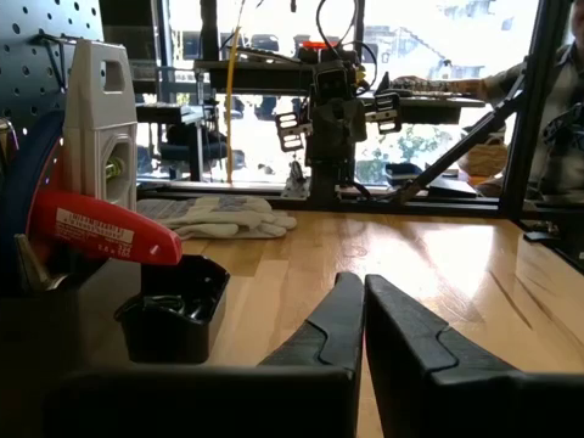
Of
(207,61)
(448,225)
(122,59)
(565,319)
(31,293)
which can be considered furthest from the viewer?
(207,61)

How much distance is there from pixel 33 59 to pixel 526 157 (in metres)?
0.73

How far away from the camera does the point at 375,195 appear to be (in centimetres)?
79.8

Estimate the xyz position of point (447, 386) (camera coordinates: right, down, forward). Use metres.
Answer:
(0.020, 0.022, 0.050)

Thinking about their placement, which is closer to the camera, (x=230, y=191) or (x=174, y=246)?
(x=174, y=246)

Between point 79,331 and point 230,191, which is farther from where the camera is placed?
point 230,191

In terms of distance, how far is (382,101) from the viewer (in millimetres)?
571

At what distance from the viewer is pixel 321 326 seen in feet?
0.24

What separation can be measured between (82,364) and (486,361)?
192 mm

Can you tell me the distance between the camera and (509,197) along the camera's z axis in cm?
72.5

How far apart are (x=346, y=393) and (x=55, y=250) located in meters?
0.19

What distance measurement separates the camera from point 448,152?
736 millimetres

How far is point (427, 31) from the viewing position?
2653mm

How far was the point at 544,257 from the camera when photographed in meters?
0.57

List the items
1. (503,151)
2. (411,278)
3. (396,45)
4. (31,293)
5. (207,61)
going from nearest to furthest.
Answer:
(31,293)
(411,278)
(503,151)
(207,61)
(396,45)

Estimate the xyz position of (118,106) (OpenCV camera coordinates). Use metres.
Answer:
(-0.087, -0.057, 0.204)

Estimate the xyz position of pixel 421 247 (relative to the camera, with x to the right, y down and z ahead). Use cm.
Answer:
(20.4, 4.5, 60.7)

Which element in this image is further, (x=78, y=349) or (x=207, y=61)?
(x=207, y=61)

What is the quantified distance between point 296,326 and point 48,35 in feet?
1.07

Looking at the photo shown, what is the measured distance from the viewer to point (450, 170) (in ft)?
2.86

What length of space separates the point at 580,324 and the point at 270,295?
1.142 ft

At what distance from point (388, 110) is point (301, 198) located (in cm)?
26.5

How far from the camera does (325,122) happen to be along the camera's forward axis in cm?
57.2
